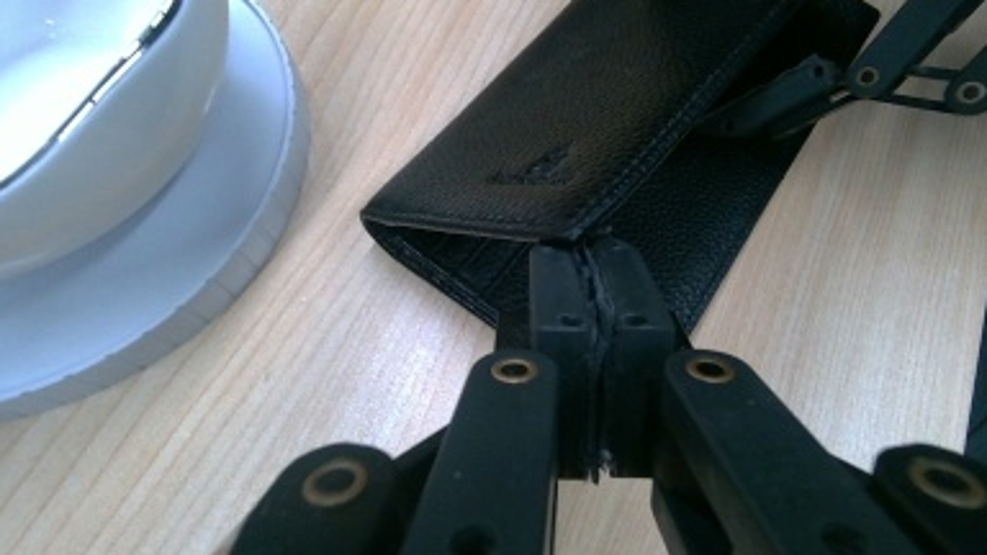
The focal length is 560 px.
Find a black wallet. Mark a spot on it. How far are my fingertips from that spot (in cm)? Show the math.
Where the fingertips would meet: pixel (569, 286), depth ≈ 11.4 cm
Black wallet: pixel (571, 158), depth ≈ 14.1 cm
Forward = object depth - fingertip depth = 14.1 - 11.4 = 2.7 cm
Right of the fingertips ≈ 0.3 cm
Down from the fingertips ≈ -3.1 cm
Straight-line distance = √(forward² + right² + down²) = √(2.7² + 0.3² + (-3.1)²) = 4.1 cm
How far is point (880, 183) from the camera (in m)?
0.20
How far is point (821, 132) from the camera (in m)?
0.20
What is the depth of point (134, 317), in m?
0.15
